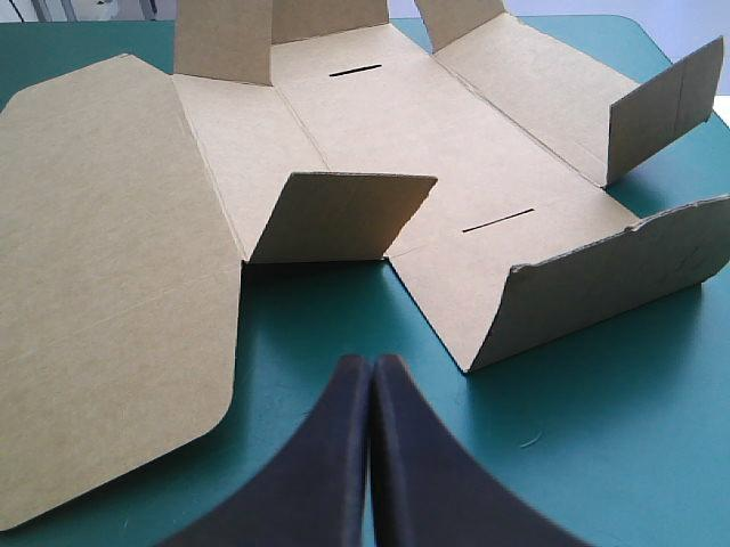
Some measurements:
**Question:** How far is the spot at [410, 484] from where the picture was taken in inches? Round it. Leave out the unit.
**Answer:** 3

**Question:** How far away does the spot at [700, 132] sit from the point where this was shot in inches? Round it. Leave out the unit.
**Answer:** 20

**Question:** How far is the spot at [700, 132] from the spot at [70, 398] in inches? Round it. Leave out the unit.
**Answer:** 21

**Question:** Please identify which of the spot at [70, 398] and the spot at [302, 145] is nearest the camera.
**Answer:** spot at [70, 398]

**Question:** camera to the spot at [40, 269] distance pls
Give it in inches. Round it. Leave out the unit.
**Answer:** 14

